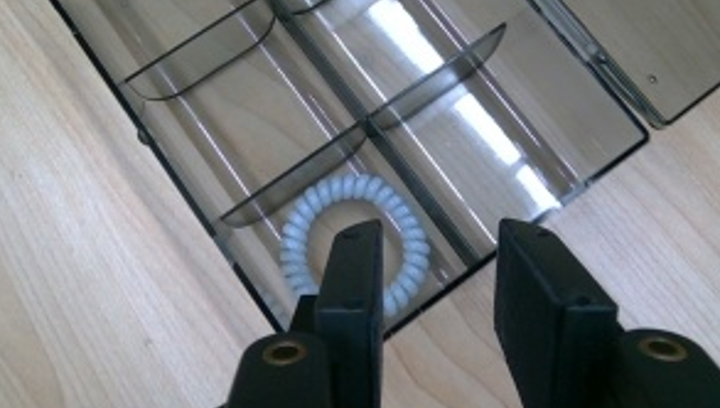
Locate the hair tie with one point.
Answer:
[414,247]

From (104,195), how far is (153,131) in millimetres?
30

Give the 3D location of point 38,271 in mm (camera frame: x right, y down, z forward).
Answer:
(-116, 25, 199)

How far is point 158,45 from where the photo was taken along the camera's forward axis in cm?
21.5

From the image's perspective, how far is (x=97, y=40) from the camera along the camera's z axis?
217mm

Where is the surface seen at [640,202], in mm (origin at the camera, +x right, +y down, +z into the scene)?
(106, 0, 196)

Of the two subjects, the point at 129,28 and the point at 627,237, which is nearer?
the point at 627,237

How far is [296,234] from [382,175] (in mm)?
39

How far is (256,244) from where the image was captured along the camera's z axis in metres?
0.198

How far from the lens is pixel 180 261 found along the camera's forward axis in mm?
198

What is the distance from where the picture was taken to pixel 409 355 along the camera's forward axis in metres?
0.187

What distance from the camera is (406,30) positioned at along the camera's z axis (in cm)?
21.3

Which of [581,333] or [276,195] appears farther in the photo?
[276,195]

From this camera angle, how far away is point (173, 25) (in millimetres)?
217

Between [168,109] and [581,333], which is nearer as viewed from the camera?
[581,333]

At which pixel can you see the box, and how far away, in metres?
(281, 67), 0.211 metres

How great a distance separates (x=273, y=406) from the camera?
0.193ft

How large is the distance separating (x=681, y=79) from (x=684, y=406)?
0.626ft

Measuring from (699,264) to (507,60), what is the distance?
0.348 ft
